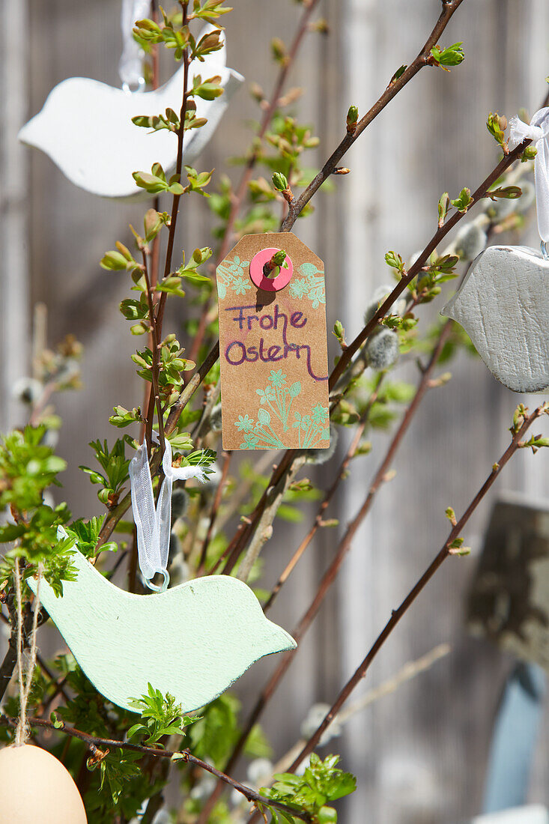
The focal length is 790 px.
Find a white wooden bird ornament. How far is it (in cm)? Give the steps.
Pixel: (112, 132)
Opposite edges: (28, 145), (243, 81)
Apparent span = sqrt((243 - 28)**2 + (145 - 81)**2) = 224 px
Physical span ~ 9.7 cm
Depth = focal length * physical span / apparent span = 790 * 9.7 / 224 = 34.2 cm
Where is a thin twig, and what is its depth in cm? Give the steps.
Pixel: (335, 563)
Opposite edges: (203, 819), (450, 320)
Apparent span = sqrt((450 - 203)**2 + (819 - 320)**2) = 557 px
Physical span ~ 27.0 cm
Depth = focal length * physical span / apparent span = 790 * 27.0 / 557 = 38.3 cm
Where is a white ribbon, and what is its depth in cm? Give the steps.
Pixel: (157, 515)
Opposite edges: (150, 587), (167, 441)
Apparent span = sqrt((167 - 150)**2 + (587 - 441)**2) = 147 px
Physical span ~ 5.5 cm
Depth = focal length * physical span / apparent span = 790 * 5.5 / 147 = 29.6 cm
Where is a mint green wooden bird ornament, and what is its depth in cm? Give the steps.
Pixel: (161, 619)
Opposite edges: (62, 528), (228, 686)
Apparent span = sqrt((228 - 62)**2 + (686 - 528)**2) = 229 px
Physical span ~ 8.3 cm
Depth = focal length * physical span / apparent span = 790 * 8.3 / 229 = 28.6 cm
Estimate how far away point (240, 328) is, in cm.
29.2
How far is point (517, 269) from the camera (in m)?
0.281
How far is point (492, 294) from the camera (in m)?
0.286
